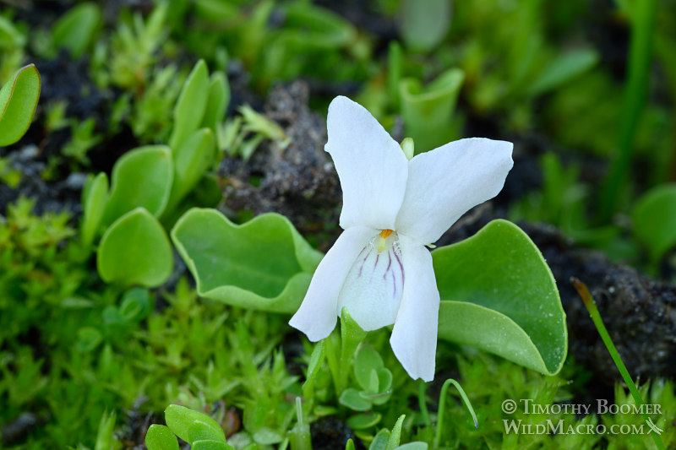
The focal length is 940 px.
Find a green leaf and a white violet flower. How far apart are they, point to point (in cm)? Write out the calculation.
Green leaf: at (501, 297), depth: about 6.6 cm
White violet flower: at (393, 230), depth: about 6.2 cm
Gap in the image plane: about 0.9 cm
Depth gap = 6.6 - 6.2 = 0.4 cm
Straight-line distance = sqrt(gap in the image plane^2 + depth gap^2) = sqrt(0.9^2 + 0.4^2) = 1.0 cm
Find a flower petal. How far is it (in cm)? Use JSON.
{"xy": [417, 313], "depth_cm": 5.8}
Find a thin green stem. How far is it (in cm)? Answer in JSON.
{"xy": [614, 355], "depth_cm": 6.0}
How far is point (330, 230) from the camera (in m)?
0.074
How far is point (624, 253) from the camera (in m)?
0.092
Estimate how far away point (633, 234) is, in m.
0.093
